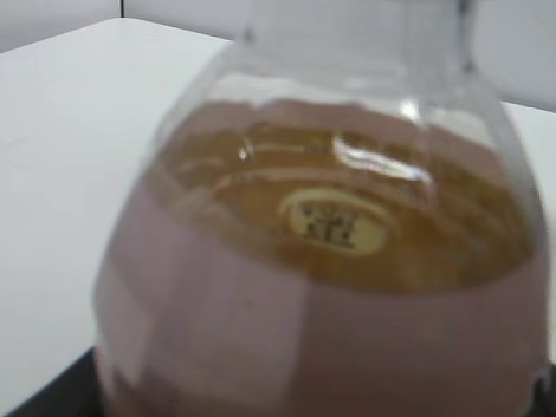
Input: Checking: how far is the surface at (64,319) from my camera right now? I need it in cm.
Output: 22.1 centimetres
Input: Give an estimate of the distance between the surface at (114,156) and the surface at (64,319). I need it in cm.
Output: 13.3 centimetres
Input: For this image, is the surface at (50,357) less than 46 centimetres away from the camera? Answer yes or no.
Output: yes
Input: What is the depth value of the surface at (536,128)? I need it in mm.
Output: 443 millimetres
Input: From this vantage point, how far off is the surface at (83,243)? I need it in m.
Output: 0.262 metres
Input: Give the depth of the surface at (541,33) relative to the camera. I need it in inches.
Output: 18.0 inches
